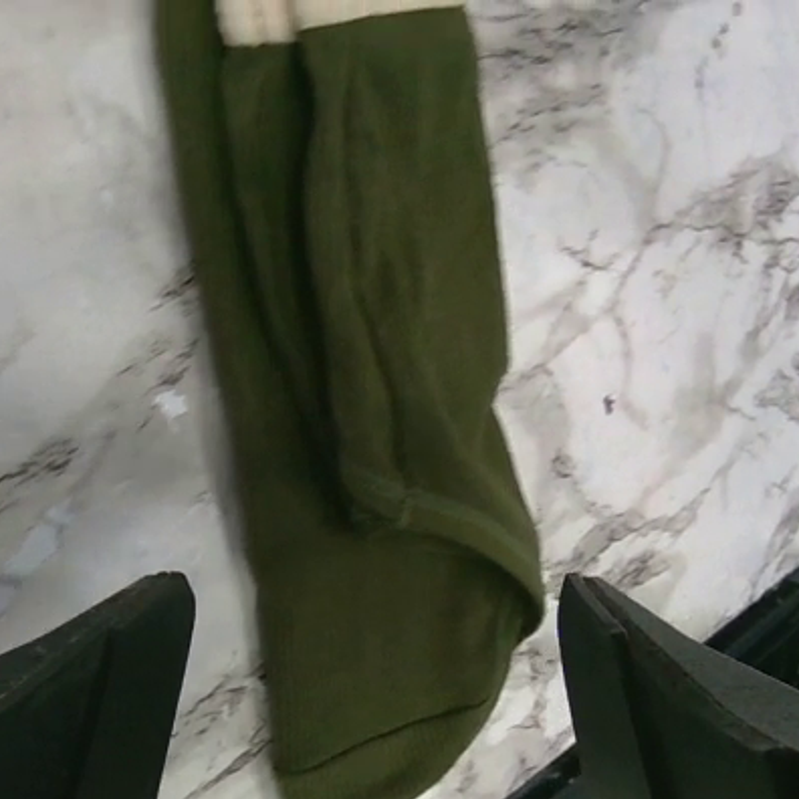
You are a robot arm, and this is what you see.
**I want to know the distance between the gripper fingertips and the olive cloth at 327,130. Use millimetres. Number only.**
95

